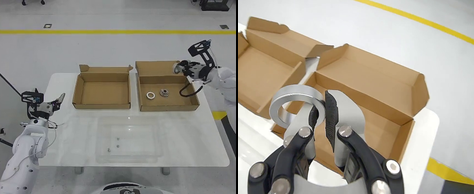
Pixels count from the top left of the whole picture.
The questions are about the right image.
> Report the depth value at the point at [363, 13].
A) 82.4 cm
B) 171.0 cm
B) 171.0 cm
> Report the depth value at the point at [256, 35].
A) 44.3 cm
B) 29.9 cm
A) 44.3 cm
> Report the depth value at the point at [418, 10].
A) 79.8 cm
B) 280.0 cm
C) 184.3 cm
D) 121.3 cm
C) 184.3 cm
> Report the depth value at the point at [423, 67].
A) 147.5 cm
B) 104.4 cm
A) 147.5 cm
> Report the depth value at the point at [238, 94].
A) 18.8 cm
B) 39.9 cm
B) 39.9 cm
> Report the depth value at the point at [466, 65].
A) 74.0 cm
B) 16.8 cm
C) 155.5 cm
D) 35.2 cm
C) 155.5 cm
